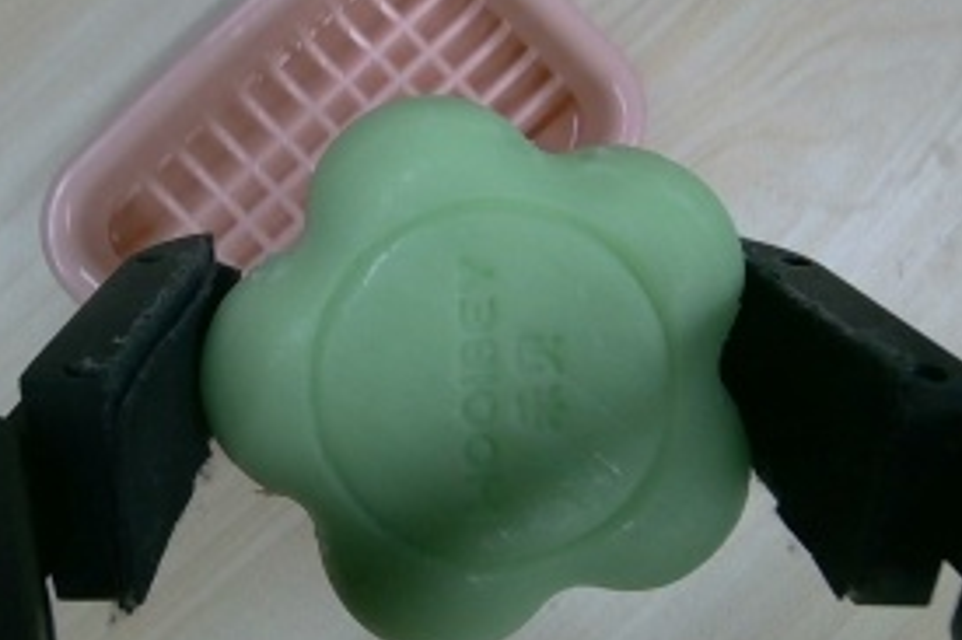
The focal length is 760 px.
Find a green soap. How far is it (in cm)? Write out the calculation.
Pixel: (463, 389)
Endpoints: (204, 383), (714, 365)
Size in pixels = √((714 − 204)² + (383 − 365)²) = 510 px
Actual size ≈ 5.6 cm
Distance = focal length × actual size ÷ size in pixels = 760 × 5.6 ÷ 510 = 8.3 cm
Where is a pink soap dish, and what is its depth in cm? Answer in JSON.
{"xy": [407, 8], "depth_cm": 18.4}
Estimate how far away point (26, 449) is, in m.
0.068
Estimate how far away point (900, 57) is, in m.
0.202
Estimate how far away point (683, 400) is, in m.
0.082
